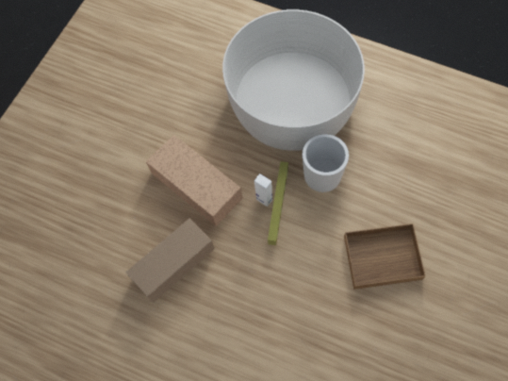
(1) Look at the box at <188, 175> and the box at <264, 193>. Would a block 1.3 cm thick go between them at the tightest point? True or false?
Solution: True.
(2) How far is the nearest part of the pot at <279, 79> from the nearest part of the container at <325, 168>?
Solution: ~0.7 cm.
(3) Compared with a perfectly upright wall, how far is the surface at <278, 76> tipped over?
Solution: ~90 deg.
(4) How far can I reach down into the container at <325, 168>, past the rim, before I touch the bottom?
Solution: ~7.2 cm.
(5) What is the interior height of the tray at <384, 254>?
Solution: ~2.0 cm.
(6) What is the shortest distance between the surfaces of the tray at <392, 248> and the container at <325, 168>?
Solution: ~8.8 cm.
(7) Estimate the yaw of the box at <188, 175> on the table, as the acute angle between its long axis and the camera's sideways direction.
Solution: ~42 deg.
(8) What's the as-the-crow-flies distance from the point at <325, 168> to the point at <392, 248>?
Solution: ~18.9 cm.
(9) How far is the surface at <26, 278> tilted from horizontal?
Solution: ~0 deg.
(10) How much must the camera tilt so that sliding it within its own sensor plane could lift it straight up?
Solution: ~65 deg.
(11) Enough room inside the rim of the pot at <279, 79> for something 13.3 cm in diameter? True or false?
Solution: True.
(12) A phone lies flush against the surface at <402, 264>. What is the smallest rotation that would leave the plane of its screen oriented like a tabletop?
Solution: ~0 deg.
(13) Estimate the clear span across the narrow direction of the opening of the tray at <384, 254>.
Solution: ~9.3 cm.
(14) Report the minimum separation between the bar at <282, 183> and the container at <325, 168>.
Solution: ~2.9 cm.
